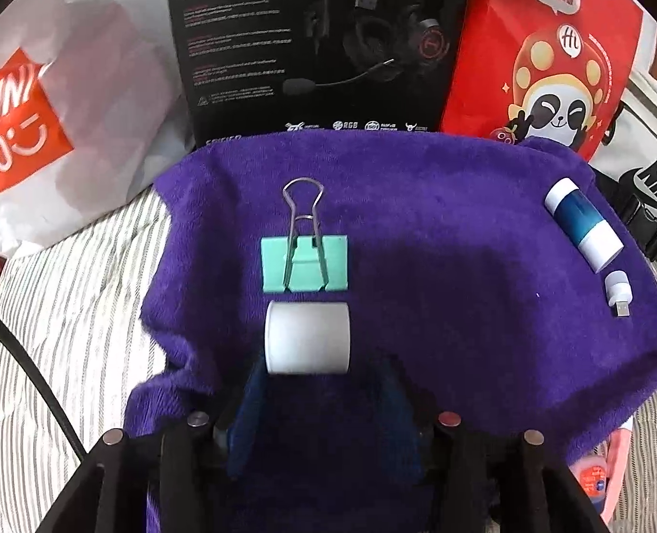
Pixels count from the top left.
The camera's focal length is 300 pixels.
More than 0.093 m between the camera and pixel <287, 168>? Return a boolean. true
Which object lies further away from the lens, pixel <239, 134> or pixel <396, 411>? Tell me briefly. I think pixel <239, 134>.
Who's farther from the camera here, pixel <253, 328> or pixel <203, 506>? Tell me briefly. Pixel <253, 328> sits farther back.
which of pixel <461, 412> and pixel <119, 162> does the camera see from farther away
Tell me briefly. Pixel <119, 162> is the more distant one.
